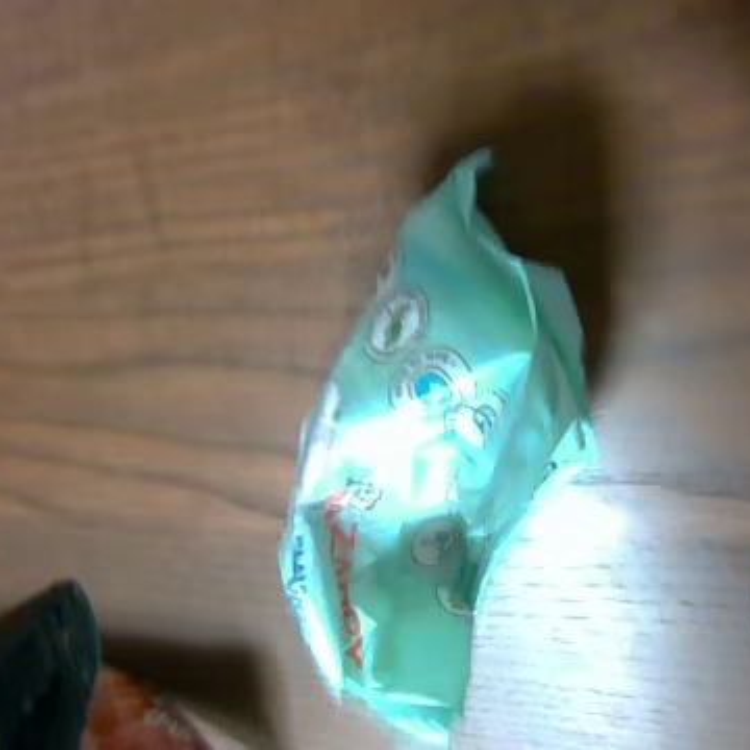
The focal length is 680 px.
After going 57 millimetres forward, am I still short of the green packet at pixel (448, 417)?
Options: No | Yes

No

